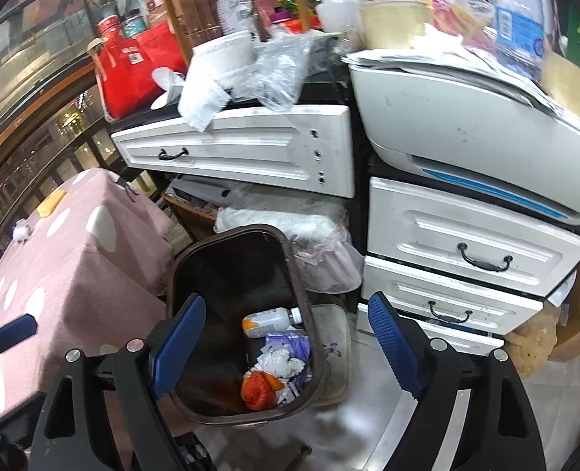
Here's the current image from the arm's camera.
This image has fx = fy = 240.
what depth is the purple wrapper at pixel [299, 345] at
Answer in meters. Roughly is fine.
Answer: 0.45
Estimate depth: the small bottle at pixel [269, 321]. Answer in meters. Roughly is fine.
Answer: 0.54
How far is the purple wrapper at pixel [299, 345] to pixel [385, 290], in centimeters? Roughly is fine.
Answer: 22
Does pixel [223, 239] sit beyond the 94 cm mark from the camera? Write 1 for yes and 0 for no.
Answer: 0
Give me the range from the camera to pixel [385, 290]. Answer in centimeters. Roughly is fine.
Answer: 49
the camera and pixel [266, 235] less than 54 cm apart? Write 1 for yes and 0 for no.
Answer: 1
